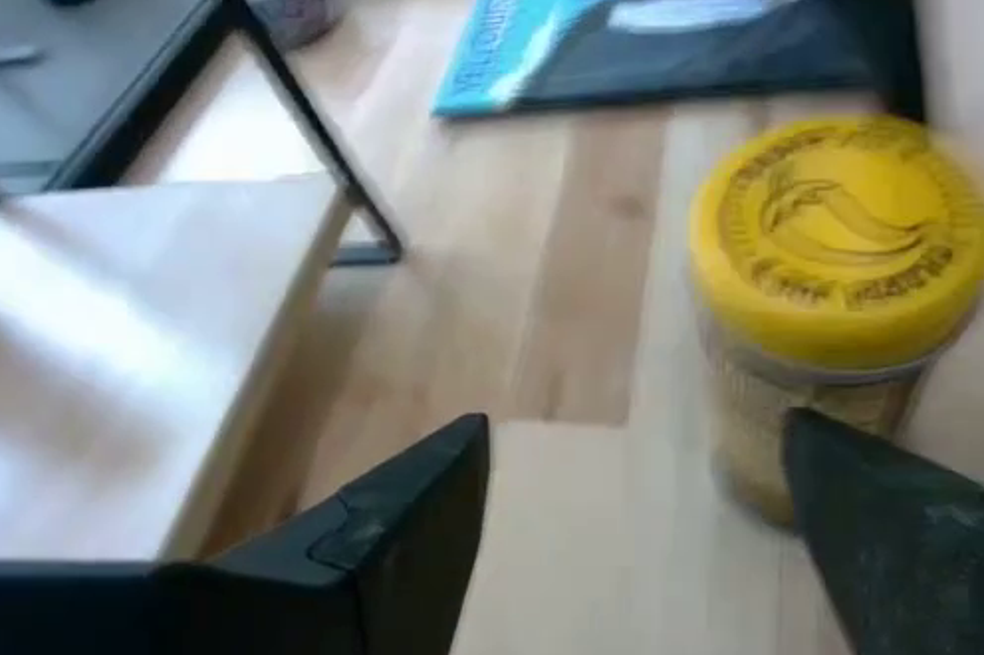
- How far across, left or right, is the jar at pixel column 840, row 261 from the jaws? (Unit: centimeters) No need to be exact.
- right 3 cm
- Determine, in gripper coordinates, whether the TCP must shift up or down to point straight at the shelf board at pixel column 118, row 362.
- down
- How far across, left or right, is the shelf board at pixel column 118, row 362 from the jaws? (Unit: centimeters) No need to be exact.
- left 17 cm
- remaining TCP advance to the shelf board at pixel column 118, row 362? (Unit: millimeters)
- 106 mm
